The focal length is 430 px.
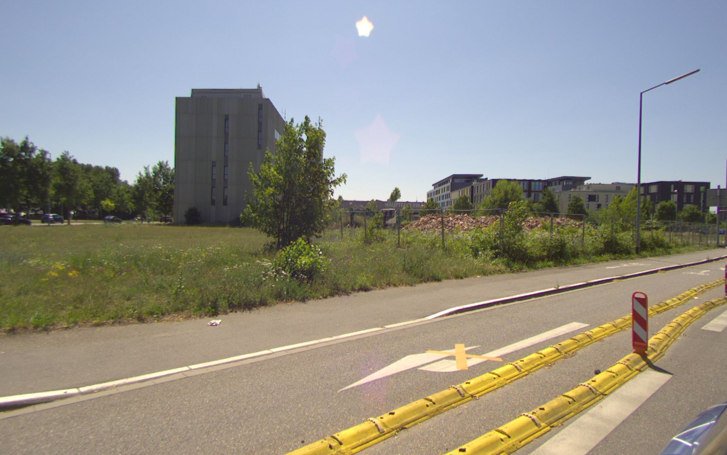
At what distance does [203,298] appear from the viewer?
700 centimetres

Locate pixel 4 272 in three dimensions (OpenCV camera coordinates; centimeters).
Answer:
(-822, 99, 942)

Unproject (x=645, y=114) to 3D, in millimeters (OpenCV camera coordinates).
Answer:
(14527, -5615, 22832)

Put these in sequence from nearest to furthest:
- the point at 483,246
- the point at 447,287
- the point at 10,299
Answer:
the point at 10,299 < the point at 447,287 < the point at 483,246

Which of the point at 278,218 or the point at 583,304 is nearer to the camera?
the point at 583,304

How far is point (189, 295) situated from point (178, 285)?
39cm

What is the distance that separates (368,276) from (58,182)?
212 feet

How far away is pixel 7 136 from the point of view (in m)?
50.0

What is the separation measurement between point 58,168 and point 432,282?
66.3 m

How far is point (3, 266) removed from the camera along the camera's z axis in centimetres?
1084

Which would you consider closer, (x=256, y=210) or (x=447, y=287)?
(x=447, y=287)

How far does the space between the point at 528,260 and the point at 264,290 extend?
35.8 ft

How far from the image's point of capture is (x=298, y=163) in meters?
17.0

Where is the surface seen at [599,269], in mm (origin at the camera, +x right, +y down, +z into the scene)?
(8236, 1390, 15395)

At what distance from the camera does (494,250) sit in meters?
14.6

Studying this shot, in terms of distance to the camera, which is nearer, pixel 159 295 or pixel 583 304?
pixel 159 295

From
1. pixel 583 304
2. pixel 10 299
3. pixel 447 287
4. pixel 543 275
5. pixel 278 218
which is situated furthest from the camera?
pixel 278 218

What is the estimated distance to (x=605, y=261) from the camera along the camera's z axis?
1864 centimetres

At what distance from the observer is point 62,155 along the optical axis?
192 feet

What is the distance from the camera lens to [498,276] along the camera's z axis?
12316mm

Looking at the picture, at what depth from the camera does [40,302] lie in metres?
6.10

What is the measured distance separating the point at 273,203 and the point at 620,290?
11.1 meters

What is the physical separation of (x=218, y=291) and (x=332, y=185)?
9.96m
